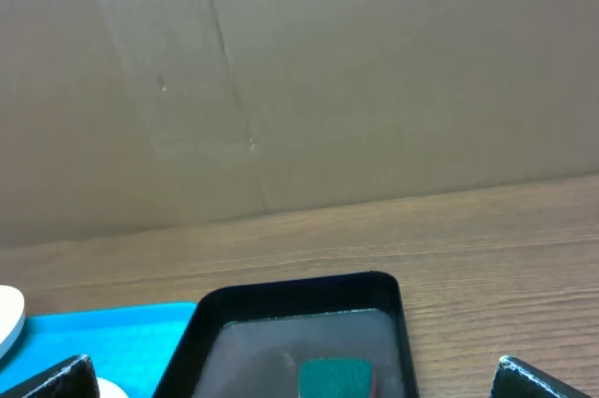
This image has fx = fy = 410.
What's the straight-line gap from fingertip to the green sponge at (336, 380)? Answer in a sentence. It's 20.7 centimeters.
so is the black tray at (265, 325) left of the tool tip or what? yep
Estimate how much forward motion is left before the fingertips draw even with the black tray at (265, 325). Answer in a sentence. It's 25.5 centimeters.
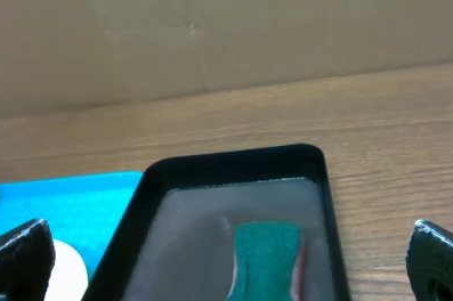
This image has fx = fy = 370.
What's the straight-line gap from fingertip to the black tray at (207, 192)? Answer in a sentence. It's 31.5 centimeters.
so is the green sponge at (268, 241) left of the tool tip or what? nope
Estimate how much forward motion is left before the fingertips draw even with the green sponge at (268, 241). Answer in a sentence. It's 14.5 centimeters.
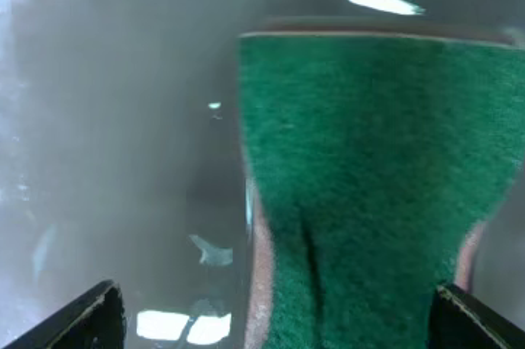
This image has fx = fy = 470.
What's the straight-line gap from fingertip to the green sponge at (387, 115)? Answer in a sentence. It's 4.4 centimeters.
